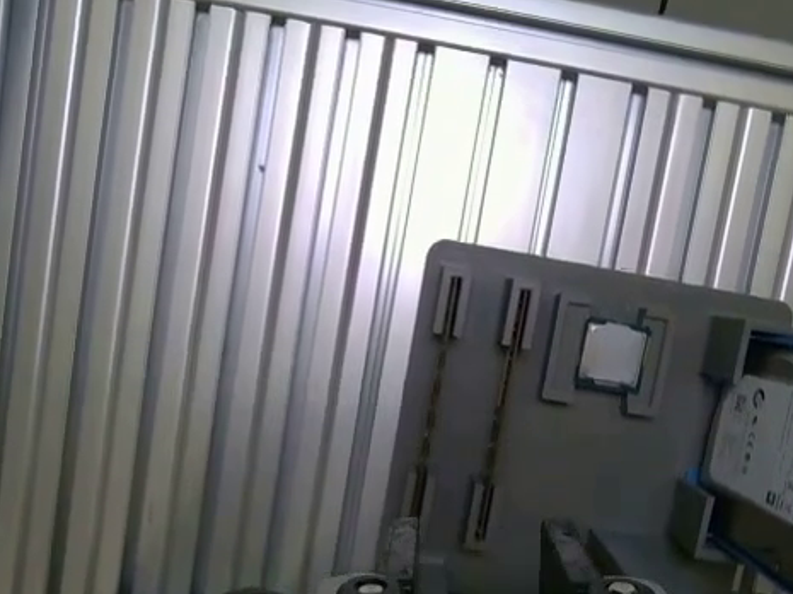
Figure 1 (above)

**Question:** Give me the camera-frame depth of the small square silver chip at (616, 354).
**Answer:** around 35.7 cm

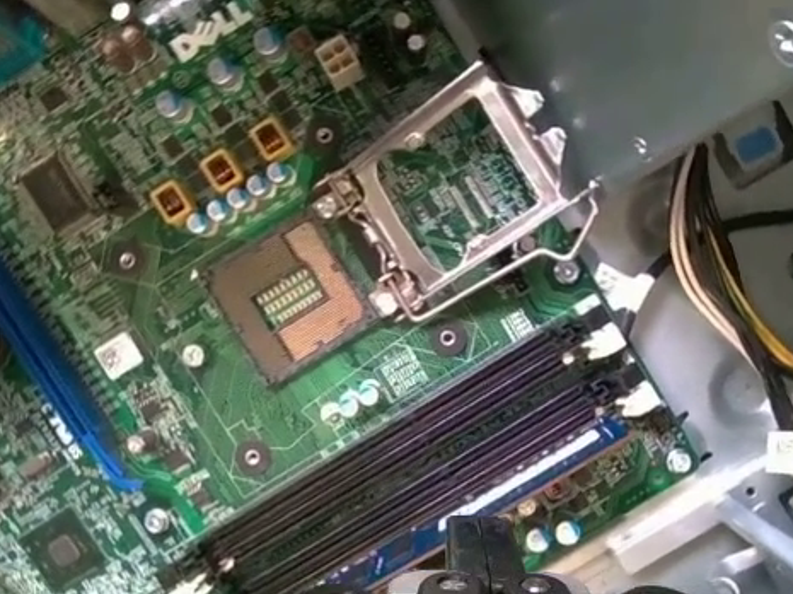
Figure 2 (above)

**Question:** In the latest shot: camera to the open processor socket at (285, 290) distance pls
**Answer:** around 21.5 cm

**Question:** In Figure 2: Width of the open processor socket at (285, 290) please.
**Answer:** around 3.9 cm

